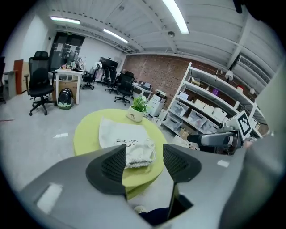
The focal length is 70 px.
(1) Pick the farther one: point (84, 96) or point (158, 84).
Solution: Point (158, 84)
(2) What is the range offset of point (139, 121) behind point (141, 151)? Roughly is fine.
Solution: 22 centimeters
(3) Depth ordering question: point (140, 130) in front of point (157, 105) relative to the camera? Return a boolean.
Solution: True
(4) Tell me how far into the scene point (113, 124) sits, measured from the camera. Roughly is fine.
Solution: 34 centimeters
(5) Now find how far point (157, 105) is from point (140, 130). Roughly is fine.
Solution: 189 centimeters
